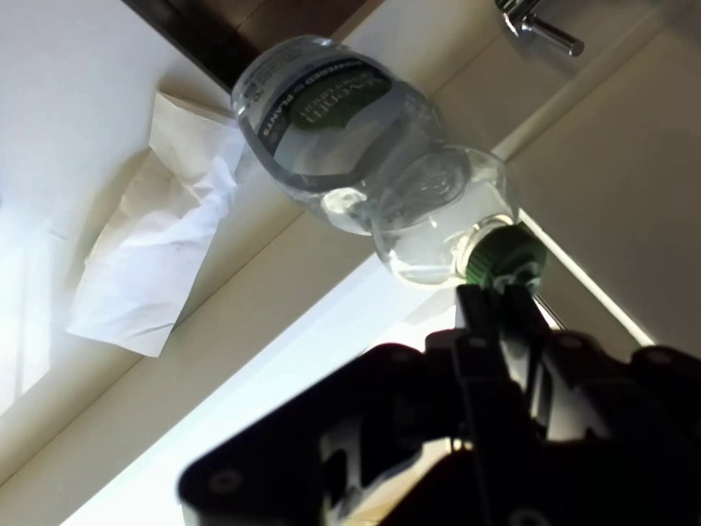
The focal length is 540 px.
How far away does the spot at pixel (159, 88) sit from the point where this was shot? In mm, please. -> 395 millimetres
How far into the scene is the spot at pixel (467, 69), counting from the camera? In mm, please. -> 472 millimetres
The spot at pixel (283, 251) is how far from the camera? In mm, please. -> 510 millimetres
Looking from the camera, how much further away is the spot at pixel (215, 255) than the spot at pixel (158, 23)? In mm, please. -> 134 millimetres
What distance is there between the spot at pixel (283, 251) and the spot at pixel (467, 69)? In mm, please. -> 236 millimetres
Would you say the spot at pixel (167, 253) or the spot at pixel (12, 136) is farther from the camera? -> the spot at pixel (167, 253)
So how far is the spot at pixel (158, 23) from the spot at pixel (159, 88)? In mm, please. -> 43 millimetres
